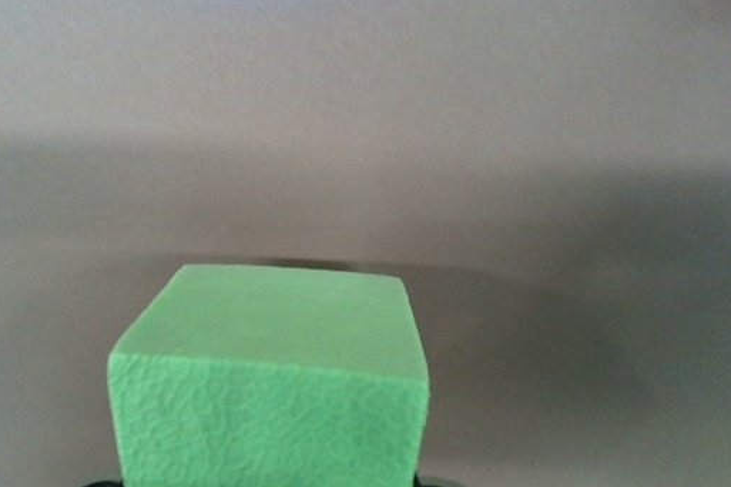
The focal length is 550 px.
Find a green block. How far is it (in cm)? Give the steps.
Location: (262, 380)
Opposite edges: (108, 379), (427, 392)
Size in pixels = sqrt((427 - 108)^2 + (392 - 379)^2) = 319 px
Real size: about 6.0 cm
Distance = focal length * real size / size in pixels = 550 * 6.0 / 319 = 10.3 cm
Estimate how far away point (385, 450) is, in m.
0.106
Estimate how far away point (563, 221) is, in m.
0.173
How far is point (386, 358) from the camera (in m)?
0.108
